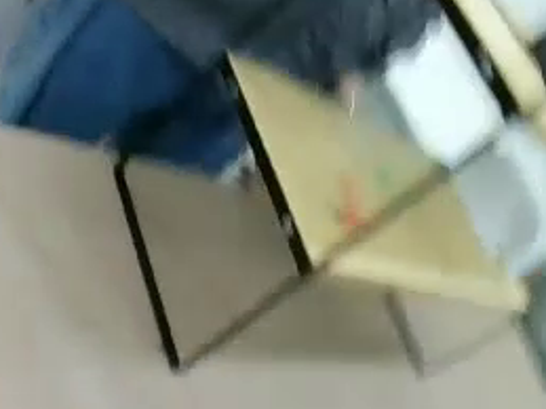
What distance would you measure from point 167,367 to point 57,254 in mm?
127

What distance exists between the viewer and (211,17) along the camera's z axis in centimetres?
90.4

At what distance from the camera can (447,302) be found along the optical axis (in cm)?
107.7

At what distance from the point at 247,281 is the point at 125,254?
15.2 centimetres

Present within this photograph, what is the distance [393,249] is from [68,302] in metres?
0.268

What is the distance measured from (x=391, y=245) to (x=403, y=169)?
0.499 ft

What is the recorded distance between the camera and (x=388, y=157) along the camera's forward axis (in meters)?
0.752

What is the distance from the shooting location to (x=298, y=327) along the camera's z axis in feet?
2.530

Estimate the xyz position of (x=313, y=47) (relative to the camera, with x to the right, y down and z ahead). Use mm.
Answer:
(49, -197, 945)

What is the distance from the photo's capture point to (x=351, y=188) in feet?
2.112

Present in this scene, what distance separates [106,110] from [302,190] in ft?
1.591

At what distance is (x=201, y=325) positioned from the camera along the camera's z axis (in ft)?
2.175

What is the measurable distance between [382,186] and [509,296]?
0.213 meters

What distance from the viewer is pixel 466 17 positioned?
0.471m

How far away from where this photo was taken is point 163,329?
623 mm

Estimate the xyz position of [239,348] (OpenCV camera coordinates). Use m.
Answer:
(-0.031, 0.129, 0.679)

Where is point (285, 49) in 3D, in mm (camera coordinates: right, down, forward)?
(15, -192, 936)

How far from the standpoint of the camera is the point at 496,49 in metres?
0.469
